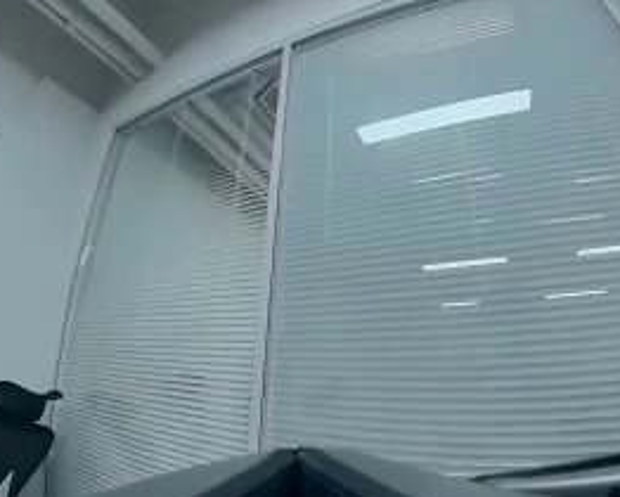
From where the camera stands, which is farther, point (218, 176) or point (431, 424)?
point (218, 176)

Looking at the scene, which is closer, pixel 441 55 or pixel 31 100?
pixel 441 55

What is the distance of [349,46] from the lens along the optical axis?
48.10 inches

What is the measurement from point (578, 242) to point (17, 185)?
2.15m

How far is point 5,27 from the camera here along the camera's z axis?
1.44 meters

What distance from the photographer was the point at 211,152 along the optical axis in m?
1.34

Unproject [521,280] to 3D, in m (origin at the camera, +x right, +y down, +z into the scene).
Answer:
(0.460, 0.064, 0.711)

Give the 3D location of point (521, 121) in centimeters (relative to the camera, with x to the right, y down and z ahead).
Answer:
(54.8, -33.5, 83.6)

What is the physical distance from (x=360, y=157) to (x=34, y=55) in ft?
6.54

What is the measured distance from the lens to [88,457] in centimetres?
106.9

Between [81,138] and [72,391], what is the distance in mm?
1394

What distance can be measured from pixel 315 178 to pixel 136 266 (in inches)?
31.11

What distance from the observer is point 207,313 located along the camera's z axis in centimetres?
105.1

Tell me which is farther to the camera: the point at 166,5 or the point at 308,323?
the point at 166,5

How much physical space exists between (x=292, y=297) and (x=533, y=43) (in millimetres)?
1030

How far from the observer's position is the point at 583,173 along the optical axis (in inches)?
28.44

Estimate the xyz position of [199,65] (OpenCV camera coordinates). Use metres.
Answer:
(-0.530, -0.909, 1.617)

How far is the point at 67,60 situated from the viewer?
1799 mm

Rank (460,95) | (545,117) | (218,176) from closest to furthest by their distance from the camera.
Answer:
(545,117)
(460,95)
(218,176)

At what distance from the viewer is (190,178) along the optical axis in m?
1.34

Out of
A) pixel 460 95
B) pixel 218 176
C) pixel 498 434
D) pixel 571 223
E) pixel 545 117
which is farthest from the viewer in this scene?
pixel 218 176

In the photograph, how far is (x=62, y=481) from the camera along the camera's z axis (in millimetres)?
1091

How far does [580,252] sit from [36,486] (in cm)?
206.3
